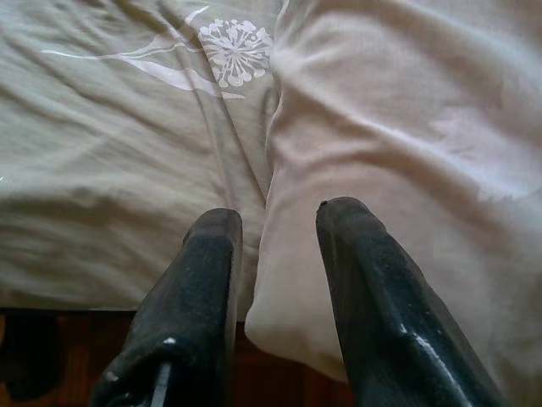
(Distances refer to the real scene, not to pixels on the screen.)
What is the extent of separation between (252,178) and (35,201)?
15.8 centimetres

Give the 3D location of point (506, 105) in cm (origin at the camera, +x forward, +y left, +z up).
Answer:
(13.0, -9.3, 3.6)

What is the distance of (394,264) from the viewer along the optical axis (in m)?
0.06

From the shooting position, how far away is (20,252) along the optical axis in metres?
0.26

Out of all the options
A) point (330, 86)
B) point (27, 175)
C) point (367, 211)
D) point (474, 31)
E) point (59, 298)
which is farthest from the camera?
point (59, 298)

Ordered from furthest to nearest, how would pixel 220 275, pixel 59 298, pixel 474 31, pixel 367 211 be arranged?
pixel 59 298, pixel 474 31, pixel 367 211, pixel 220 275

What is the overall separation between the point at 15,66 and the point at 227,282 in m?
0.29

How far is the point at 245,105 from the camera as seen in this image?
26.0cm

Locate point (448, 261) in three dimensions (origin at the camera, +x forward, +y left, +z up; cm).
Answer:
(13.4, -7.2, -2.5)

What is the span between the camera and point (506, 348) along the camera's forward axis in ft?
0.41

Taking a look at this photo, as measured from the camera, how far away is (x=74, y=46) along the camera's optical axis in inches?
10.26

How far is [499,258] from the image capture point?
12.8 cm

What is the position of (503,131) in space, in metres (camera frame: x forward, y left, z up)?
(0.133, -0.093, 0.027)

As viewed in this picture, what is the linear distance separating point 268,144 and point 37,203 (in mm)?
173

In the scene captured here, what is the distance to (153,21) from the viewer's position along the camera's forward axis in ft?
0.87

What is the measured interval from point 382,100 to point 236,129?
0.13 metres

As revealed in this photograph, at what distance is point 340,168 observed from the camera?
174 mm

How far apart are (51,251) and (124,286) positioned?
6.1 centimetres

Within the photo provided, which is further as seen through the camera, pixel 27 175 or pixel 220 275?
pixel 27 175

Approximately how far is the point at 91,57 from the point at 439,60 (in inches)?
9.63

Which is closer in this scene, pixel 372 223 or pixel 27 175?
pixel 372 223

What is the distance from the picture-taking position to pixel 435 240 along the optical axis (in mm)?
138

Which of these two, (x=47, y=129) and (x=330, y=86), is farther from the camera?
(x=47, y=129)
